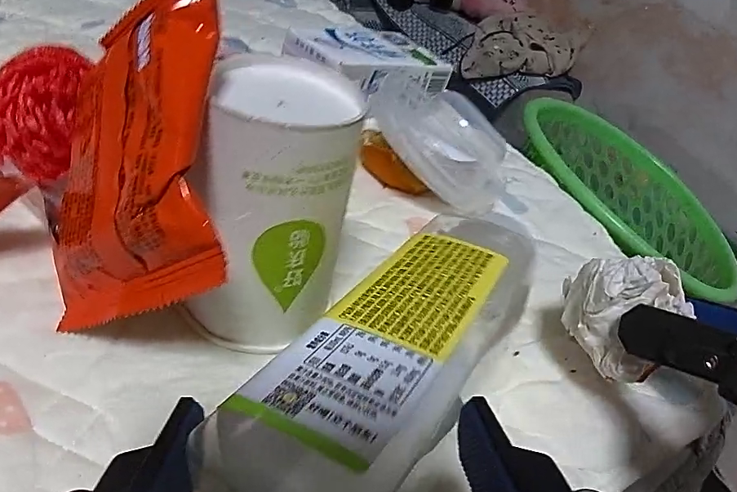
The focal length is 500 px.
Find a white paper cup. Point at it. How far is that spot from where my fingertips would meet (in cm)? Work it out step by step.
Where the fingertips would meet: at (327, 410), depth ≈ 13.1 cm
White paper cup: at (281, 206), depth ≈ 14.3 cm
Forward = object depth - fingertip depth = 14.3 - 13.1 = 1.2 cm
Right of the fingertips ≈ -1.3 cm
Down from the fingertips ≈ -5.6 cm
Straight-line distance = sqrt(forward^2 + right^2 + down^2) = sqrt(1.2^2 + (-1.3)^2 + (-5.6)^2) = 5.9 cm
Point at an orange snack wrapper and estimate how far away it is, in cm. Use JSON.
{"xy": [143, 181], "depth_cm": 12.0}
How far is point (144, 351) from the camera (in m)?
0.17
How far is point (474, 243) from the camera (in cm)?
15.9
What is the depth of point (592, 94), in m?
1.06
